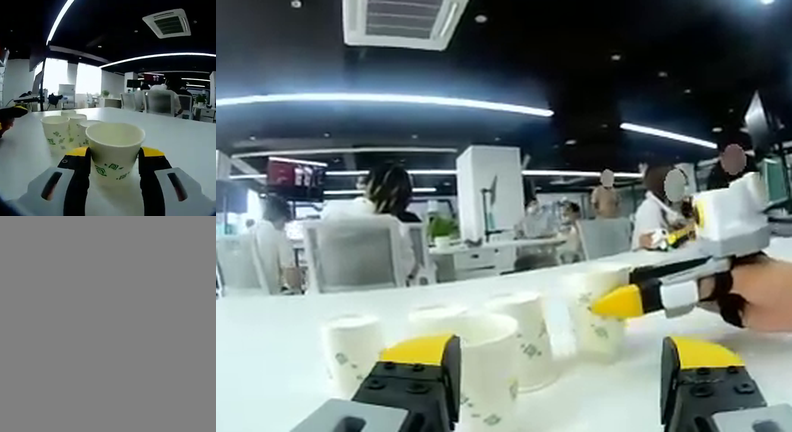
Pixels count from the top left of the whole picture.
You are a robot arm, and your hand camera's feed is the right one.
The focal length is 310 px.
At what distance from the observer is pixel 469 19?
231.2 cm

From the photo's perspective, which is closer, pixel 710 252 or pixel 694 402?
pixel 694 402

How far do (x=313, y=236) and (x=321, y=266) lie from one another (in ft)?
0.437

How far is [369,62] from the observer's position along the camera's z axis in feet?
9.326

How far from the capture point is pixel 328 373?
284mm

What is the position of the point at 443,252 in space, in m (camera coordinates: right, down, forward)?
(-0.542, 0.315, 2.701)

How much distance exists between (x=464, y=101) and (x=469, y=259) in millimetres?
2103

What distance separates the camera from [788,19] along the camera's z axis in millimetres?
1568

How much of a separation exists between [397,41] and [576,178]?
13.534 ft

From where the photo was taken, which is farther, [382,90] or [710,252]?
[382,90]

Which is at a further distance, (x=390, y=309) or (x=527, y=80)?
(x=527, y=80)

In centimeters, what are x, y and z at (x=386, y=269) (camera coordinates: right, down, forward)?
(-49.7, 22.4, 123.5)

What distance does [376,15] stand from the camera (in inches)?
73.15

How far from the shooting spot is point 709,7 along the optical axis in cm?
183.2

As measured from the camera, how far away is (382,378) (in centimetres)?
8.5

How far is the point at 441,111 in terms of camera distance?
4343 mm

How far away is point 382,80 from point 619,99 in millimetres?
3082
